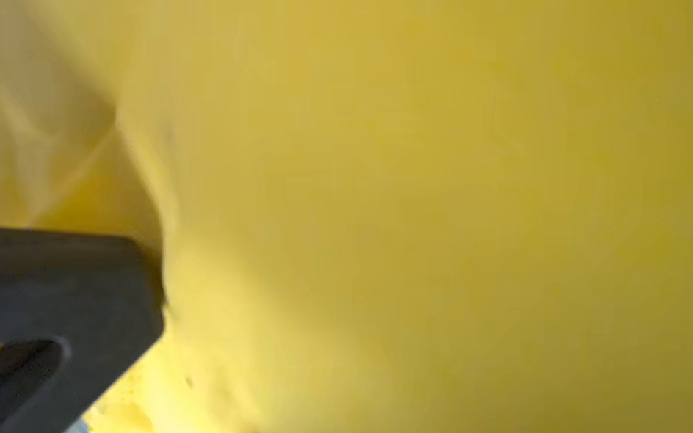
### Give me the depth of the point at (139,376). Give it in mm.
Roughly 93 mm.

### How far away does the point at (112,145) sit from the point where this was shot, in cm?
Roughly 7.2 cm.

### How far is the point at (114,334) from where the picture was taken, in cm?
Roughly 7.3 cm.

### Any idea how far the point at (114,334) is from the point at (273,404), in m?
Roughly 0.027 m.

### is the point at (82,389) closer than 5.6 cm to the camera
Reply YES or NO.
NO.

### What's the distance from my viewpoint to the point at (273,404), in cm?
Roughly 7.5 cm.

